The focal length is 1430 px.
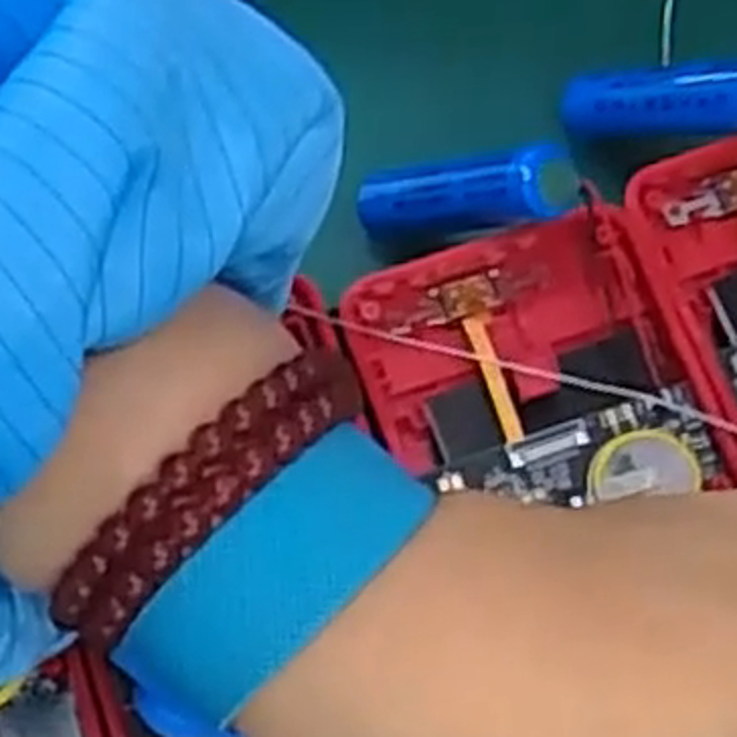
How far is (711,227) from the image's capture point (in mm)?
294

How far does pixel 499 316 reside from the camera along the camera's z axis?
11.20 inches

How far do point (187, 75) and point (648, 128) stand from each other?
0.134 m

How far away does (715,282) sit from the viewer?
28.8 cm

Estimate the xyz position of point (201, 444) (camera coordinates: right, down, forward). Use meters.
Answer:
(-0.023, 0.011, 0.198)

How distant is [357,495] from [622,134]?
0.126 m

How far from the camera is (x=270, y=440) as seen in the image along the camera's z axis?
7.87 inches

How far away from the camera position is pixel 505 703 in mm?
187

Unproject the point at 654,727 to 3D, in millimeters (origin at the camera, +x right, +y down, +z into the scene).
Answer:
(38, 48, 185)

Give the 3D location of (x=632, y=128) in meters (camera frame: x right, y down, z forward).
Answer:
(0.055, -0.050, 0.304)

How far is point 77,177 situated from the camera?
0.176 m

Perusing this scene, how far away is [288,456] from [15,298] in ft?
0.155

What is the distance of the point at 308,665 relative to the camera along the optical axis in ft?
0.636

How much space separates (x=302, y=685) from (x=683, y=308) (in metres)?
0.129

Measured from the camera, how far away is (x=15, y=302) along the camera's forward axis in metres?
0.172

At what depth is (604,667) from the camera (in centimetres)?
19.0

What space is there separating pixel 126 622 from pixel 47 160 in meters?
0.066
